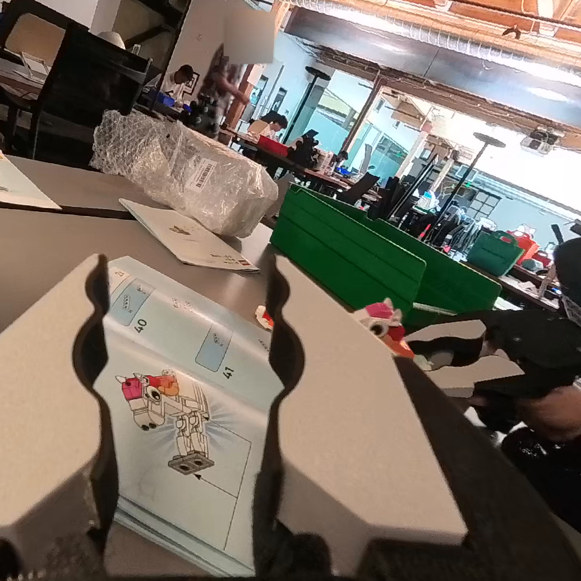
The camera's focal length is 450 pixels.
Input: the depth at the spot at 137,189, in m? Leave out the unit.
Output: 0.673
Input: How far does the spot at 46,239 lie from the point of view of this shot, in m? Leave out the unit.
Output: 0.366
Input: Report the depth value at the spot at 151,206. (Unit: m) Leave out the unit.
Output: 0.630
Input: Find the distance between the spot at 90,101 and the camera. (Unit: m) Leave out the unit.
Output: 1.986
Input: Can you measure the spot at 424,487 to the spot at 360,390, in m? Leave out the unit.
Output: 0.021
Input: farther from camera: the spot at 424,487 or the spot at 87,176?
Output: spot at 87,176
Input: Estimate how far from the lens the spot at 360,390 is. (Unit: m) Leave out the unit.
Output: 0.089
